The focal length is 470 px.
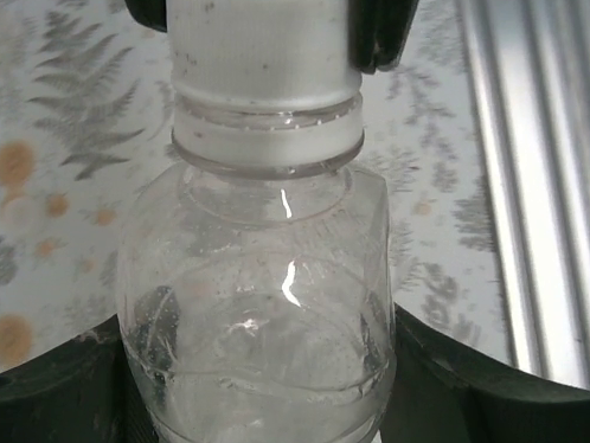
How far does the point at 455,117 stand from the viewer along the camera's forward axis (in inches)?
13.72

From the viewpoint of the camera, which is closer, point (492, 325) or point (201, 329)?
point (201, 329)

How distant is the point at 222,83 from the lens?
0.214 ft

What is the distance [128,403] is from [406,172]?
28.8 cm

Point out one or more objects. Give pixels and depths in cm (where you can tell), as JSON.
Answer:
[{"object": "metal rail", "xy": [553, 167], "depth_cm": 33.7}, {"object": "clear bottle", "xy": [258, 310]}]

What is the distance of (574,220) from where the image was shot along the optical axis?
33.1cm

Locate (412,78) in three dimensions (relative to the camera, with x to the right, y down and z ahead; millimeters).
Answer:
(87, -106, 355)

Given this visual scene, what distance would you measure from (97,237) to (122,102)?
0.113 meters

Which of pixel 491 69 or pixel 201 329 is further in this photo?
pixel 491 69

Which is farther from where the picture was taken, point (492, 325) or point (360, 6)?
point (492, 325)

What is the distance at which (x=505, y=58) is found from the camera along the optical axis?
351 mm

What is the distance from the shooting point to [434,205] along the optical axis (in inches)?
13.43

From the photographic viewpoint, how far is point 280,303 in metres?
0.077

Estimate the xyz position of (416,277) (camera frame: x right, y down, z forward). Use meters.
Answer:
(0.086, 0.040, 0.335)

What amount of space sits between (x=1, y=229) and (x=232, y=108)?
0.386 m

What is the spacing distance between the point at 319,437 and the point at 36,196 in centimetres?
36.9

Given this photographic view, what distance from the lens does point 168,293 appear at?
82 millimetres

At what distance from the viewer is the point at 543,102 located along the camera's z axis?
0.344 meters
